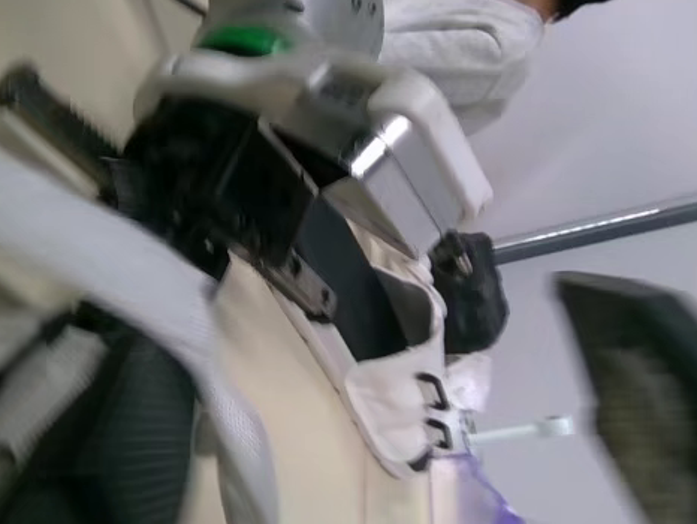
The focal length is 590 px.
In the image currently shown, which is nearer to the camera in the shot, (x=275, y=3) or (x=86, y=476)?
(x=86, y=476)

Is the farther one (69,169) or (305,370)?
(305,370)

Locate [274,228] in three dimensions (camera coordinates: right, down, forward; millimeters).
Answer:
(-22, -10, 175)

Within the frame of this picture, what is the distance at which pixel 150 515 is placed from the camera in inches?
3.00

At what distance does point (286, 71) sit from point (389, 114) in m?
0.037

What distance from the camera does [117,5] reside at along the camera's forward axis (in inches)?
10.13

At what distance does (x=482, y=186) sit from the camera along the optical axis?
0.516 feet

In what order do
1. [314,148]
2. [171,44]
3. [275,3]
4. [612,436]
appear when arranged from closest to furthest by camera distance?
[612,436] < [314,148] < [275,3] < [171,44]

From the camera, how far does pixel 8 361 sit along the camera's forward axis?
0.127 metres

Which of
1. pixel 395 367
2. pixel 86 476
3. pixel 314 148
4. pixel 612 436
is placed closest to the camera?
pixel 86 476

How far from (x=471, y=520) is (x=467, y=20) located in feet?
2.479

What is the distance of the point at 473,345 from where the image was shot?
676mm

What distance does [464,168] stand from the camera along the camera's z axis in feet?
0.493

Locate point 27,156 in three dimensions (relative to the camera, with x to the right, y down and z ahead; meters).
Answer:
(-0.105, -0.035, 0.190)

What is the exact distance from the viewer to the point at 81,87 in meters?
0.227

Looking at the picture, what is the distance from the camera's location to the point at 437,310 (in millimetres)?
415

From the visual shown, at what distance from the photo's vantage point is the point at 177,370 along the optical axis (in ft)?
0.311

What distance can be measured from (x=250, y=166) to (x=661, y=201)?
110.5 centimetres

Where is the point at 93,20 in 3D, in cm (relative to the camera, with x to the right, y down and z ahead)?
(-10.6, -10.0, 24.1)

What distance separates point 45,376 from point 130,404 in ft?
0.188

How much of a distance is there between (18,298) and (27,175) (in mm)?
92

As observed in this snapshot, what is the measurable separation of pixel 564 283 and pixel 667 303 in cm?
3.0

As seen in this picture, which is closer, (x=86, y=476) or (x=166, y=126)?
(x=86, y=476)
